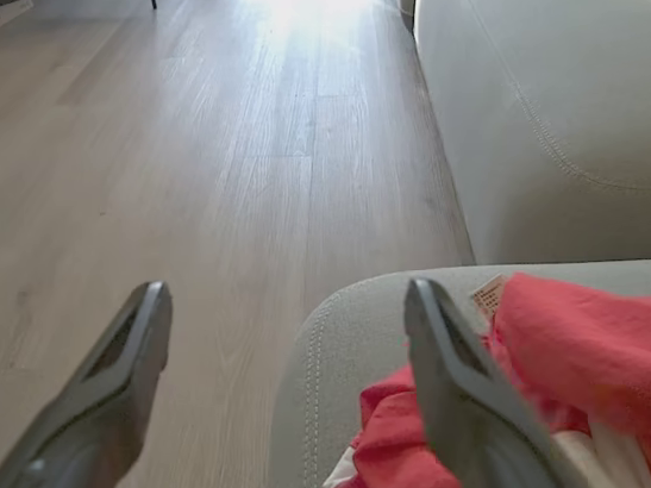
<question>Camera-to-point (512, 111) range?
A. 74.3 centimeters B. 112.6 centimeters</question>
<answer>A. 74.3 centimeters</answer>
<question>Is the separation between point (598, 252) and the camera under 40 centimeters?
A. Yes B. No</question>
<answer>B. No</answer>
<question>How far does point (56, 263) lie from the point of view of this shot?
A. 103.9 centimeters B. 336.0 centimeters C. 186.8 centimeters</question>
<answer>A. 103.9 centimeters</answer>
<question>Which of point (338, 350) and point (401, 254) is at the greater distance from the camera?
A. point (338, 350) B. point (401, 254)</question>
<answer>B. point (401, 254)</answer>
<question>point (38, 148) further from lens than point (348, 57)
A. No B. Yes</question>
<answer>A. No</answer>
